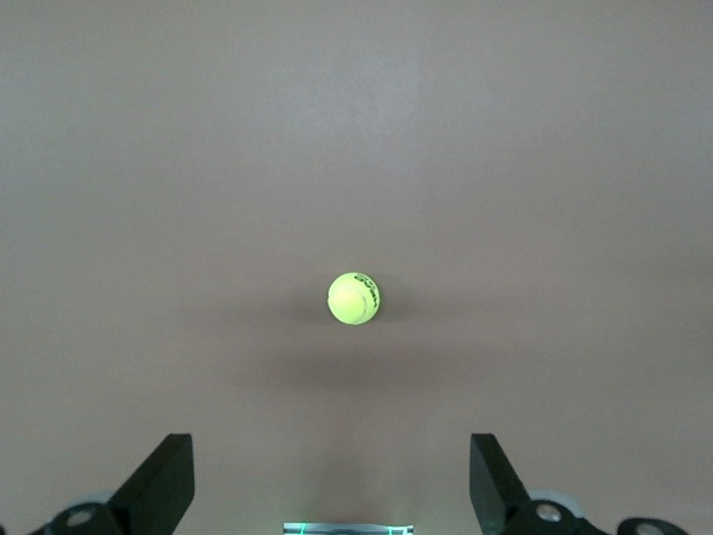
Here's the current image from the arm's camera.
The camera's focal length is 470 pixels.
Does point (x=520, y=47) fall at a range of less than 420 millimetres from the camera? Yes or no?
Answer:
no
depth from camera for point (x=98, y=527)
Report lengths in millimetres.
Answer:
102 millimetres
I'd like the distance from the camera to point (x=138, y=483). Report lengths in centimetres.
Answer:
11.8 centimetres
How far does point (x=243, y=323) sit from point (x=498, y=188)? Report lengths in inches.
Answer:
15.2 inches
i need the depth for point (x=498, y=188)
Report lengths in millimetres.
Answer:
604 millimetres
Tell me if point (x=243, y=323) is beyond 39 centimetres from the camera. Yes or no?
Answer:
yes
